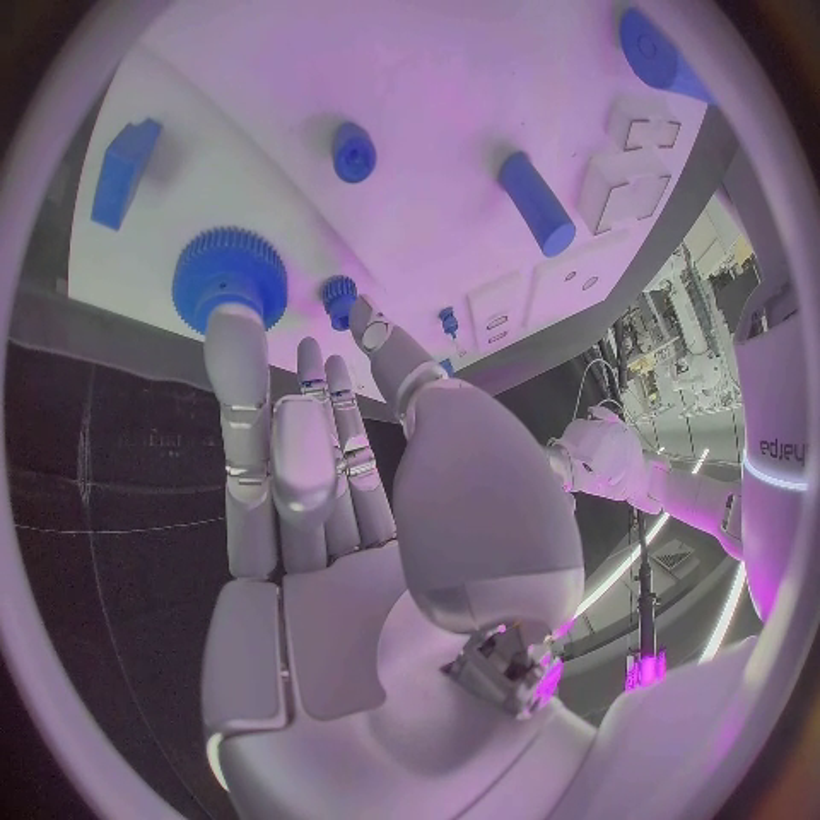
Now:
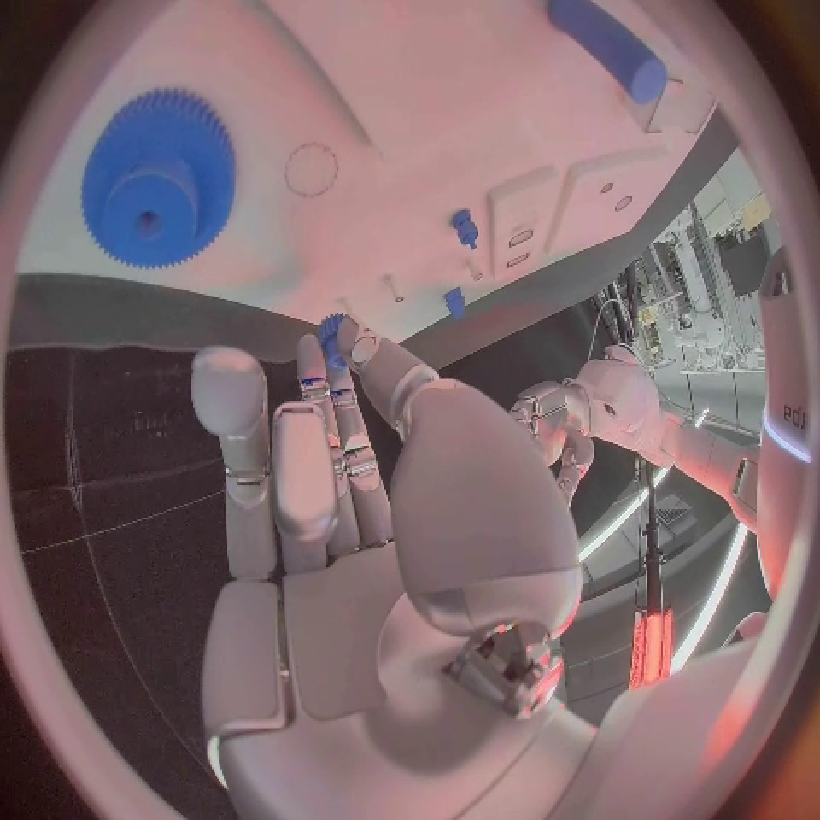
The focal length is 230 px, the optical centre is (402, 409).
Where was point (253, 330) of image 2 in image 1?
[278, 386]
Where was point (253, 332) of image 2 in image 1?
[278, 387]
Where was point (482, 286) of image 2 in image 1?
[467, 358]
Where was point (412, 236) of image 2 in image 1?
[407, 327]
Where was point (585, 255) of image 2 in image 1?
[562, 325]
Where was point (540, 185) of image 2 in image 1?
[509, 285]
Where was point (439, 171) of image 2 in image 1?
[427, 286]
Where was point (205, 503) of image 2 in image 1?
[211, 525]
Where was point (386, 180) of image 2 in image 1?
[388, 294]
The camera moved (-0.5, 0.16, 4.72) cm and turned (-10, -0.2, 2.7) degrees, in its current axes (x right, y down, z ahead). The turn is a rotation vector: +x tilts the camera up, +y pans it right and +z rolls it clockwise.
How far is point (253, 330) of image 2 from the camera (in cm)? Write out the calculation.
Same point in image 1: (278, 386)
Lens distortion: too large to triangulate
Depth ≈ 16.0 cm
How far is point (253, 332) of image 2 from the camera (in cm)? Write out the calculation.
Same point in image 1: (278, 387)
Lens distortion: too large to triangulate
Depth ≈ 16.2 cm
